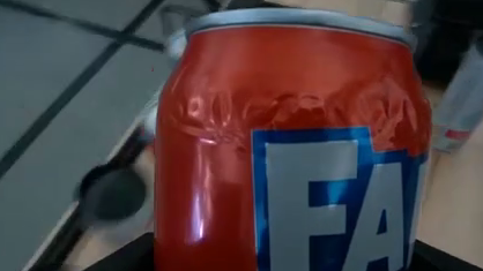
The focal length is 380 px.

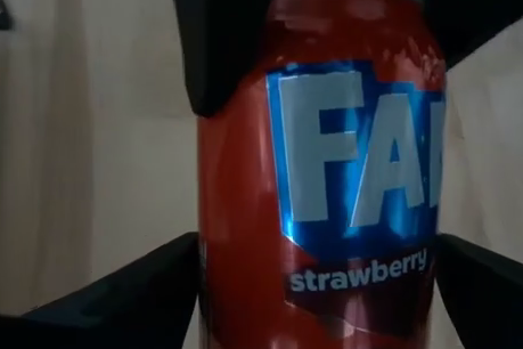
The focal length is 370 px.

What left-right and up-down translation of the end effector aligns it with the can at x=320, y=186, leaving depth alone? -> 0.5 cm to the left and 3.2 cm up
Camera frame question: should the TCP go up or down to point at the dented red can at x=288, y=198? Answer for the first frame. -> up
